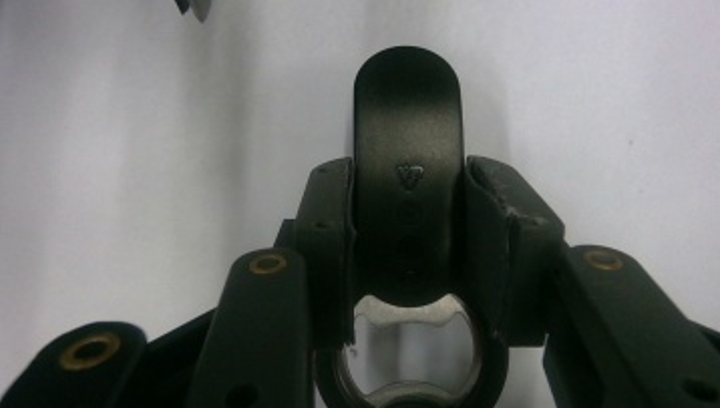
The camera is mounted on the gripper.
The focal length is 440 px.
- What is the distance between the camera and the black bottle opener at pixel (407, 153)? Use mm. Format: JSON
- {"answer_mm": 96}
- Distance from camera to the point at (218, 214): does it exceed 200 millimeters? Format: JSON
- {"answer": false}
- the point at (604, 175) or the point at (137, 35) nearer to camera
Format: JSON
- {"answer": "point at (604, 175)"}
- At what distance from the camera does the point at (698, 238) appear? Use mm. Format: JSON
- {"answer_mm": 114}
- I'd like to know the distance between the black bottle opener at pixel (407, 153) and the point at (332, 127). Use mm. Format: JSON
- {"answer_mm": 44}
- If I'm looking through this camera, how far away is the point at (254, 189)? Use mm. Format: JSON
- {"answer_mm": 135}
